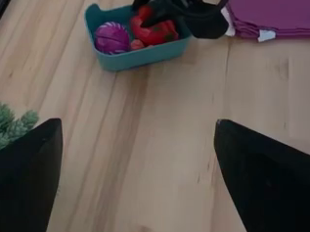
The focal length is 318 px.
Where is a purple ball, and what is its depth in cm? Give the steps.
Location: (112, 37)
Edge pixels: (94, 39), (129, 36)
Span in pixels = sqrt((129 - 94)^2 + (39 - 36)^2) = 35 px
True span ≈ 5.2 cm
Depth = focal length * true span / span in pixels = 318 * 5.2 / 35 = 47.2 cm
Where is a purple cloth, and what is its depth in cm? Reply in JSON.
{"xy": [298, 8], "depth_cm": 52.2}
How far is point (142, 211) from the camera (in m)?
0.386
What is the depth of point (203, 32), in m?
0.382
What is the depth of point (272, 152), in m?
0.078
